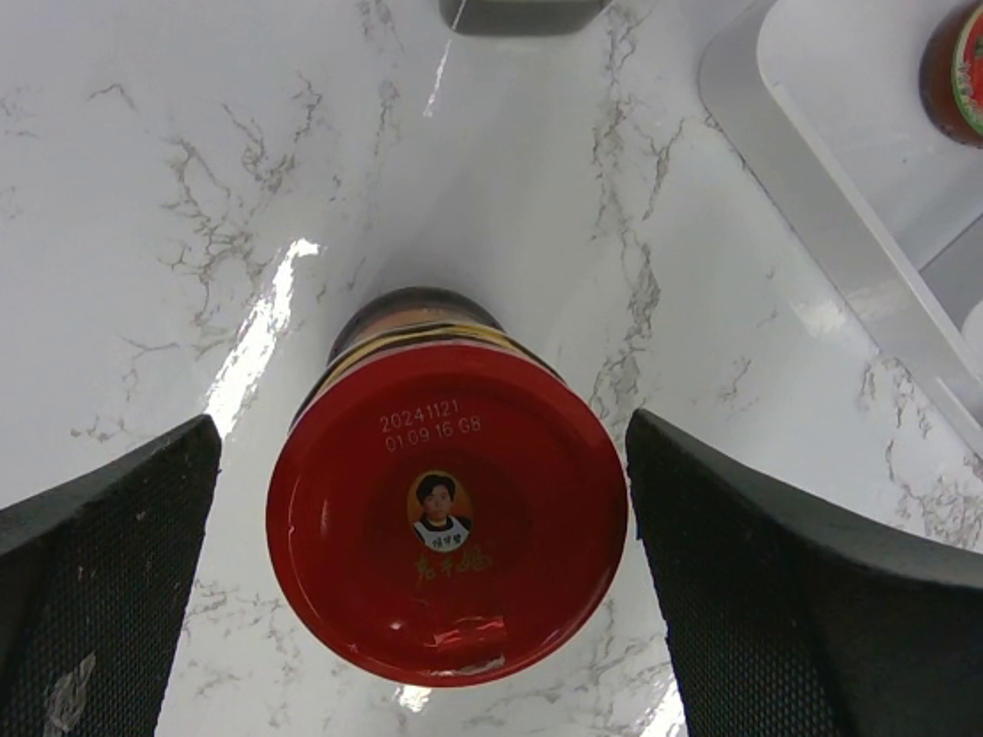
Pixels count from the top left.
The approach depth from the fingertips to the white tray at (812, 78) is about 15 cm.
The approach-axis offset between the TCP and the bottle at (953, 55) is 14 cm.
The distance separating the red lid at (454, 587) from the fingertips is 4 cm.
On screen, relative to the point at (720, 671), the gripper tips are higher.
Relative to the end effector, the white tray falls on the right.
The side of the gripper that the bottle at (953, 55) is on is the right.
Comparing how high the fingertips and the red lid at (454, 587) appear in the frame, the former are higher.
